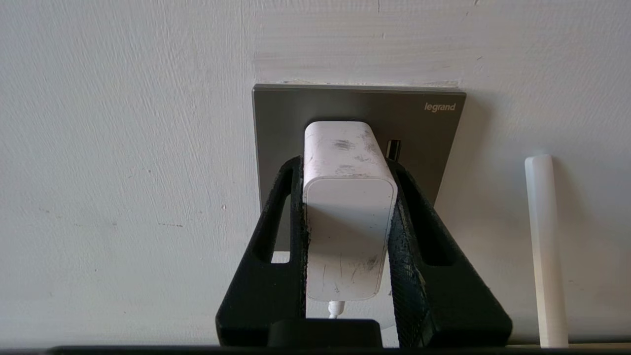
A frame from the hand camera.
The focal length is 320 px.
(1) Find the depth of the white adapter. Reply in plain English.
Solution: The distance between the lens and the white adapter is 10 centimetres.
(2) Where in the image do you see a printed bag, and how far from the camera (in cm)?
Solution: I don't see any printed bag in this image.
(3) Where in the image can you see the dark grey wall socket?
Solution: 355,104
(4) What's nearer the camera in this picture, the spot at 214,148 or the spot at 319,88? Reply in plain English.
Solution: Between the spot at 214,148 and the spot at 319,88, the one that comes first in depth is the spot at 319,88.
(5) Give the pixel coordinates of a router antenna.
Solution: 544,246
